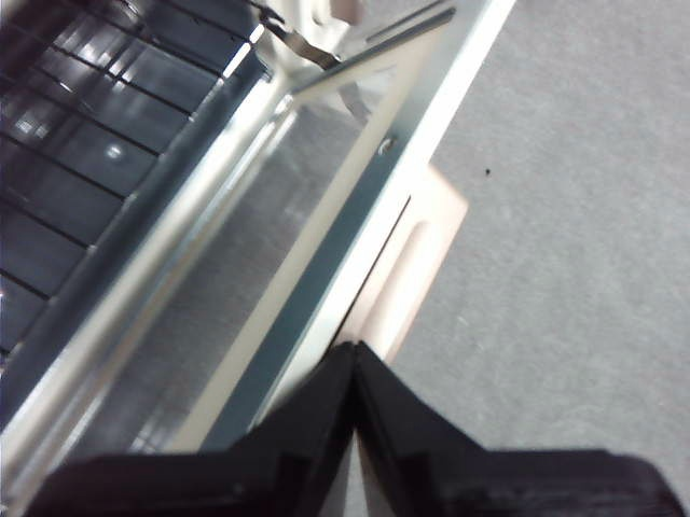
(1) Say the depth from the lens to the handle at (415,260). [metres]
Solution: 0.154 metres
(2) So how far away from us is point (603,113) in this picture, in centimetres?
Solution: 34.3 centimetres
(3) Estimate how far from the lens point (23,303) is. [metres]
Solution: 0.234 metres
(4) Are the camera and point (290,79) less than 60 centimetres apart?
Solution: Yes
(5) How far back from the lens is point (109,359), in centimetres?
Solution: 25.2 centimetres
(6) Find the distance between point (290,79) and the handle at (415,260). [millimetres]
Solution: 173 millimetres
